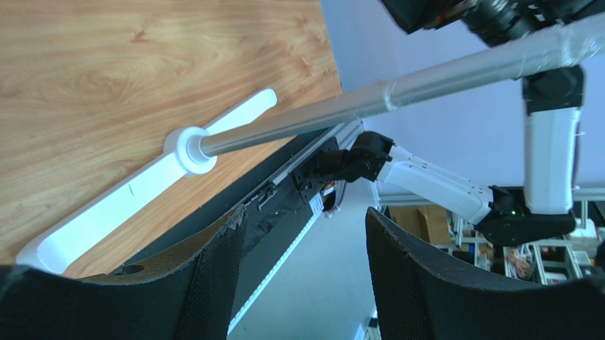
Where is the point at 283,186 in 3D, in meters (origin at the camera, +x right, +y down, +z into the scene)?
(-0.040, 0.023, 0.541)

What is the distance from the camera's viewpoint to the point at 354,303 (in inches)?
29.82

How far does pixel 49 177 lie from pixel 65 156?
2.2 centimetres

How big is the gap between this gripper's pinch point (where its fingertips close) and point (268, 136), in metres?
0.152

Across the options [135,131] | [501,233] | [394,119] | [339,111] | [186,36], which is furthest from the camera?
[394,119]

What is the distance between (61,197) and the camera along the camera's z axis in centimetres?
26.3

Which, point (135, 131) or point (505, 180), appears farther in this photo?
point (505, 180)

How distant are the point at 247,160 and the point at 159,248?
183mm

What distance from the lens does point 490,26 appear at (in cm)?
35.4

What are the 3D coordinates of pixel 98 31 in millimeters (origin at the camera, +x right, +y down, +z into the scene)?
(-205, -139, 298)

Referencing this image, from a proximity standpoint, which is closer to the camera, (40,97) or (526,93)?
(40,97)

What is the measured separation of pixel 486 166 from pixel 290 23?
0.590 metres

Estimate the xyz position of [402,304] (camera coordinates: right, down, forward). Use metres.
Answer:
(0.028, 0.039, 0.089)

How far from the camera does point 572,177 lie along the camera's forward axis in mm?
424

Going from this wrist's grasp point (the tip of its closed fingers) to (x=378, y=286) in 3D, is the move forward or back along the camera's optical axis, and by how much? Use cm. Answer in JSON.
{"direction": "back", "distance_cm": 3.2}

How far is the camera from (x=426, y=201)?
35.41 inches

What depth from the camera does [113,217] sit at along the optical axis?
0.279 meters

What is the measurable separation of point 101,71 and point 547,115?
523 millimetres

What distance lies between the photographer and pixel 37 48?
0.257 m

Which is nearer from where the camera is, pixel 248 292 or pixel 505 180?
pixel 248 292

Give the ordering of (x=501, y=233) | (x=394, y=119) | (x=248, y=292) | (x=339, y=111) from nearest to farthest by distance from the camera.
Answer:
(x=339, y=111) < (x=248, y=292) < (x=501, y=233) < (x=394, y=119)

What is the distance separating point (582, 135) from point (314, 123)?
2.368 ft

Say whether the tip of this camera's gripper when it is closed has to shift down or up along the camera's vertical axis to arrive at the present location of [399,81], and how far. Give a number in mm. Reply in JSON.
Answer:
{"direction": "up", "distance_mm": 84}

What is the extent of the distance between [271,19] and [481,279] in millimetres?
576

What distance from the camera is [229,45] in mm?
452

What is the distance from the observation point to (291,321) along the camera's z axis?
529 millimetres

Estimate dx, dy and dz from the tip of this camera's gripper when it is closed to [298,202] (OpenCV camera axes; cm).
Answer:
(-1.4, 3.5, 42.1)
